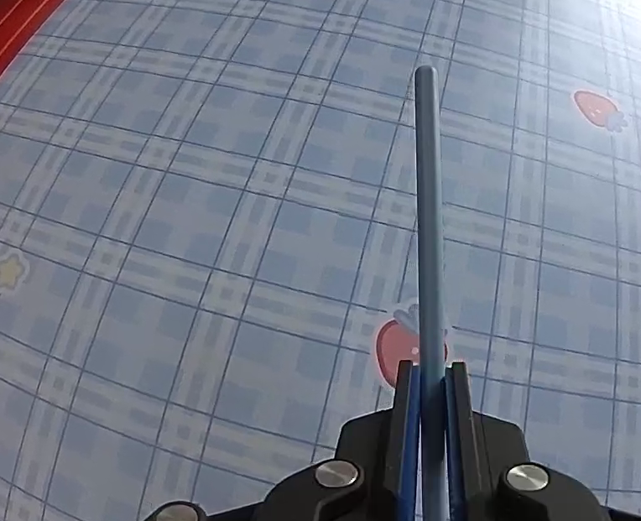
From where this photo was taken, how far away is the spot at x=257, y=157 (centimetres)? 20.5
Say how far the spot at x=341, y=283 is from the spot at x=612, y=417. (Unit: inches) 4.3
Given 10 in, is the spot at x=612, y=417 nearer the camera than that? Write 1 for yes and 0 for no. 1
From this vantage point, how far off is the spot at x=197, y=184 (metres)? 0.200
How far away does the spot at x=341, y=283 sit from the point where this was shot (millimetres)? 181
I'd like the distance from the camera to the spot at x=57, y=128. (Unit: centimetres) 21.4
